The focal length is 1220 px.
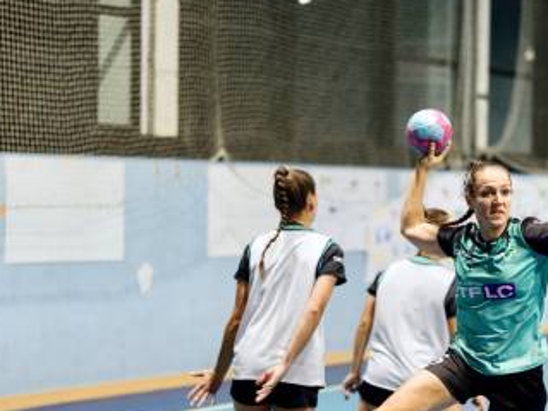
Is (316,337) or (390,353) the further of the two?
(390,353)

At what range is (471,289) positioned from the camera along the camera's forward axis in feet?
16.7

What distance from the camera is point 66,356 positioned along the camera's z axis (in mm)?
9888

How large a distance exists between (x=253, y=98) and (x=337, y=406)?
353cm

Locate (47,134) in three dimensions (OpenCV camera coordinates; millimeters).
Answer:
(-1822, -565, 10016)

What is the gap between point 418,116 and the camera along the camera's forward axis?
5.66 meters

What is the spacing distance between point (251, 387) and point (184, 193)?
6051 millimetres

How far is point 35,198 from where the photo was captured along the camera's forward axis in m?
9.67

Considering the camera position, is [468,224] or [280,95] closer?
[468,224]

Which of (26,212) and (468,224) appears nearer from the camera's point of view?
(468,224)

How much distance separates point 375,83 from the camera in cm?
1354

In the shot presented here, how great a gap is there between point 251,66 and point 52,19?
7.71ft

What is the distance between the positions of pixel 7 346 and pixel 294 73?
4.39 metres

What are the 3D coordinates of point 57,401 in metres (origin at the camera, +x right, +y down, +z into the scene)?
(-1.71, 1.55, 9.74)

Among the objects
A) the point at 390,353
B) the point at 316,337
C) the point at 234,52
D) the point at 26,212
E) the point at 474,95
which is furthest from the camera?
the point at 474,95

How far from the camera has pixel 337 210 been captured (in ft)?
40.1

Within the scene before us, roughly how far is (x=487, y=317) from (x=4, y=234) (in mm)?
5307

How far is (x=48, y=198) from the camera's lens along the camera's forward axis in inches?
384

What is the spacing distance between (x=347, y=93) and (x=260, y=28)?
5.20 feet

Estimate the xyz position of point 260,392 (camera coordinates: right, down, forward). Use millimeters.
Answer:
(-54, 725, 4731)

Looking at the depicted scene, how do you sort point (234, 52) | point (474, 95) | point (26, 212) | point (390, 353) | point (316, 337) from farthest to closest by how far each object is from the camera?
point (474, 95) > point (234, 52) > point (26, 212) > point (390, 353) > point (316, 337)

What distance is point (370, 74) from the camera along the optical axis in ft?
44.2

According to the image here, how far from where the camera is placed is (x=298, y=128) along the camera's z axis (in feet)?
40.6
